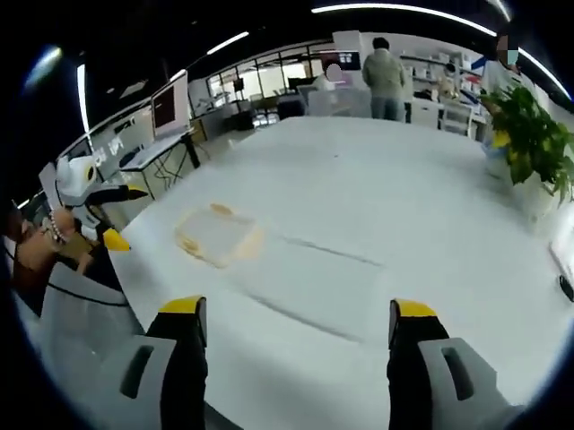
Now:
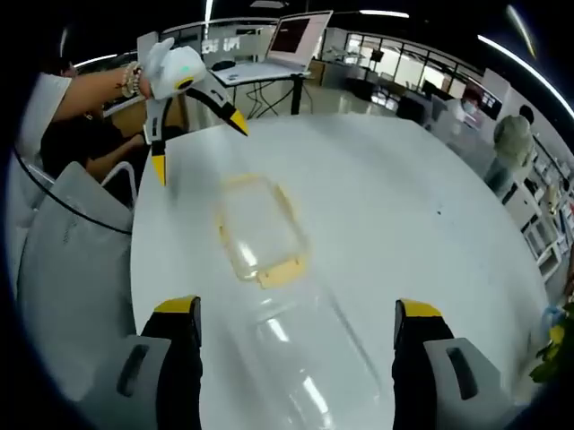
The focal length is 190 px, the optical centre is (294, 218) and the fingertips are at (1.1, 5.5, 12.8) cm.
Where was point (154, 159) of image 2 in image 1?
[108, 234]
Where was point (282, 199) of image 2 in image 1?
[219, 209]
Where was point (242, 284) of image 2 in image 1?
[224, 269]
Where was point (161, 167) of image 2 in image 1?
[118, 238]
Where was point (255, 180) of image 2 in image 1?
[195, 213]
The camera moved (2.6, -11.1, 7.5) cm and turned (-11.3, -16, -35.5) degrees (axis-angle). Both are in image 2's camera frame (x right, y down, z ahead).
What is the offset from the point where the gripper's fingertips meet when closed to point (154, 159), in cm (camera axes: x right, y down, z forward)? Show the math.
Match in image 1: (108, 234)
Lens distortion: too large to triangulate
Estimated depth ≈ 21.2 cm
Right of the camera ≈ -20.3 cm
Down from the camera ≈ -8.5 cm
From the fingertips = (right, down, depth) - fingertips = (-20.3, -8.5, 21.2) - (1.1, 5.5, 12.8) = (-21.4, -14.0, 8.4) cm
Is that point where the fingertips would close? no
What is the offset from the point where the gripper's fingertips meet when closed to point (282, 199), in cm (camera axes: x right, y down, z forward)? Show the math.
Match in image 1: (219, 209)
Lens distortion: small
With the camera's turn undone = (219, 209) rotated by (11.3, 16, 35.5) degrees = (300, 148)
Disparity in y = 148 - 199 = -51 px
Pixels from centre = 148 - 218 = -70 px
Depth = (focal length × move down - pixels from centre × move ahead) / disparity = (190 × (-11.1) - (-70) × 7.5) / (-51) = (-2109 - (-525)) / (-51) = -1584 / (-51) = 31.1 cm
Right of the camera = (x - centre x) × depth / focal length = (282 - 294) × 31.1 / 190 = -2.0 cm
Down from the camera = (y - centre y) × depth / focal length = (199 - 218) × 31.1 / 190 = -3.1 cm
From the fingertips = (right, down, depth) - fingertips = (-2.0, -3.1, 31.1) - (1.1, 5.5, 12.8) = (-3.1, -8.6, 18.3) cm
Is that point where the fingertips would close? no
